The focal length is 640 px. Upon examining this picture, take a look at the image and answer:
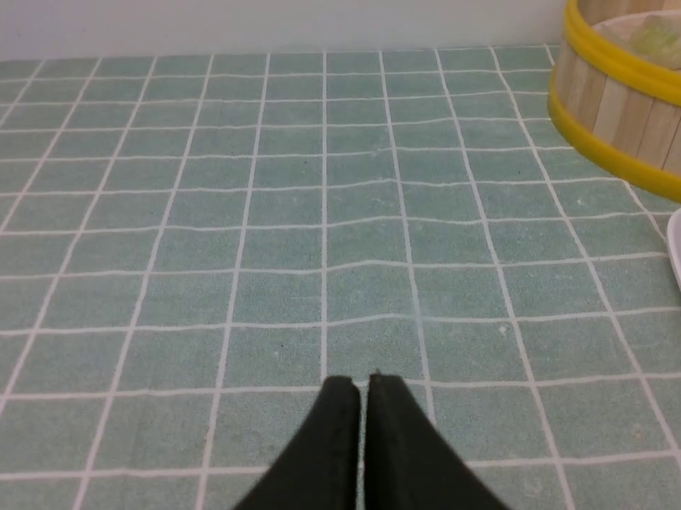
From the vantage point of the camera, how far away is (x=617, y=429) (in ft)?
0.876

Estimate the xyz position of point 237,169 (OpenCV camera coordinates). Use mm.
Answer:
(-66, -55, 415)

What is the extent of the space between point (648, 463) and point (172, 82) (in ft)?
1.370

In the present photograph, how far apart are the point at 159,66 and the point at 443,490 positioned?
1.676 ft

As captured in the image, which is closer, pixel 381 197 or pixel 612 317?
pixel 612 317

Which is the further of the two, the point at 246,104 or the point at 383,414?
the point at 246,104

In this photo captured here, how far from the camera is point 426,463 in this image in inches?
3.29

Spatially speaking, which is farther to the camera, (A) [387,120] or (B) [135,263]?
(A) [387,120]

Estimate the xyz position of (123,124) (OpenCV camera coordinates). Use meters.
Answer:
(-0.153, -0.092, 0.457)

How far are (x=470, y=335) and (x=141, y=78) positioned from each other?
34.7 cm

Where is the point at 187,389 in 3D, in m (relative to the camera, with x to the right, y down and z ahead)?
(-0.067, 0.059, 0.282)

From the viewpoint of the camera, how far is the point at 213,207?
38.4cm

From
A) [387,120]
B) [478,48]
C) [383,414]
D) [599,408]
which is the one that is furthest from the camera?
[478,48]

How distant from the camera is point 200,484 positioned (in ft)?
0.815

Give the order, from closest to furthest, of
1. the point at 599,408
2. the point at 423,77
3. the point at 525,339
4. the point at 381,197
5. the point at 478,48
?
1. the point at 599,408
2. the point at 525,339
3. the point at 381,197
4. the point at 423,77
5. the point at 478,48

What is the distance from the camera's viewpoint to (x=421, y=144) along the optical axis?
0.437m

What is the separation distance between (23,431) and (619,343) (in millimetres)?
265

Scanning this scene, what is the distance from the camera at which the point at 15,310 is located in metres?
0.318

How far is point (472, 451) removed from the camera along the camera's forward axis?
259 mm

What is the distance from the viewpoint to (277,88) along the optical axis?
49.8 cm

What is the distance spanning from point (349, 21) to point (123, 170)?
0.238 metres

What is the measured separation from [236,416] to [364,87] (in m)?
0.308

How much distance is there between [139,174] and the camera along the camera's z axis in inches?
16.15
